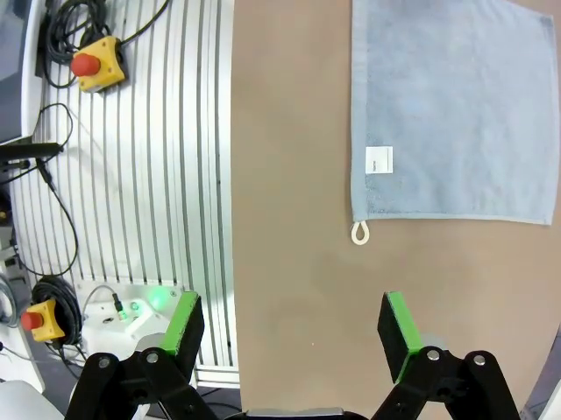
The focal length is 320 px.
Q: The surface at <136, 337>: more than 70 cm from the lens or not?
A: No.
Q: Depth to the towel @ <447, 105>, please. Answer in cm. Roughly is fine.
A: 34 cm.
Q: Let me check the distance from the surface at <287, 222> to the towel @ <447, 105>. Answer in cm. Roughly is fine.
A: 25 cm.
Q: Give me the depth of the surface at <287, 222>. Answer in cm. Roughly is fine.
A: 37 cm.
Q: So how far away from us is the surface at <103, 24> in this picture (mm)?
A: 426 mm.
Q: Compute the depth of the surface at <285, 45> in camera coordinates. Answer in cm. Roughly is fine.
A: 33 cm.
